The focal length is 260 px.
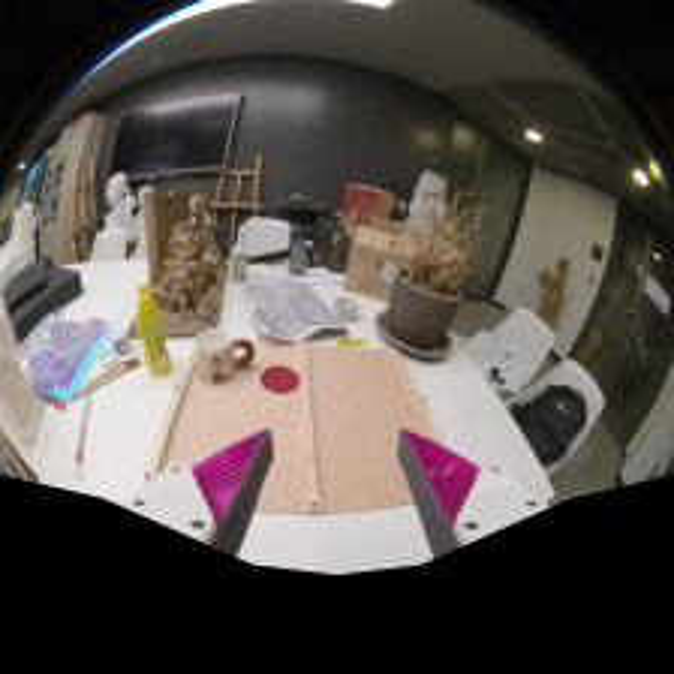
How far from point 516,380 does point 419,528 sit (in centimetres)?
118.0

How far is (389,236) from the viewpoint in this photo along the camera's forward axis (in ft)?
3.310

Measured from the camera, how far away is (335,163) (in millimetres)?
2197

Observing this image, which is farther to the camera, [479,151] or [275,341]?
[479,151]

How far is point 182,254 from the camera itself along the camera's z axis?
2.250ft

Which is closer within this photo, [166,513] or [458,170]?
[166,513]

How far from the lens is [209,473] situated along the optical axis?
0.098 m

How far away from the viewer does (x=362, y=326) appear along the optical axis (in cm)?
87.6

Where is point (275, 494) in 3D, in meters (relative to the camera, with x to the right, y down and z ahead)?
(-0.100, 0.255, 0.358)

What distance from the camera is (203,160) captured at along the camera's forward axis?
180.3 centimetres

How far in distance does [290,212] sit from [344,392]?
220.3 cm

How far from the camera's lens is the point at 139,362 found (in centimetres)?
51.1

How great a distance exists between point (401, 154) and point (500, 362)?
7.488ft

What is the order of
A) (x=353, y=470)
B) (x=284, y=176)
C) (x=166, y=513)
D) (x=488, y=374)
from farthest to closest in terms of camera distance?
(x=284, y=176)
(x=488, y=374)
(x=353, y=470)
(x=166, y=513)

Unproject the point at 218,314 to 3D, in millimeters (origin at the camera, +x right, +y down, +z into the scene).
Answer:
(-355, -65, 728)

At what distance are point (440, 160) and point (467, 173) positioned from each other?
0.583 metres

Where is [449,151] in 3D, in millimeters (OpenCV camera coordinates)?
(1293, -2119, 2252)

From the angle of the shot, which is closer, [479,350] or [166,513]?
[166,513]

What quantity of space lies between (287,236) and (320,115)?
56.20 inches

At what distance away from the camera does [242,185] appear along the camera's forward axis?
2.118 metres

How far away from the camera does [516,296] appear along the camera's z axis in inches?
133.01

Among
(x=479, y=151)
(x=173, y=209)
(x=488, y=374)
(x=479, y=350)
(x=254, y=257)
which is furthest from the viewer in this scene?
(x=479, y=151)

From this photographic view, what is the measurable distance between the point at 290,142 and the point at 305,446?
2594mm
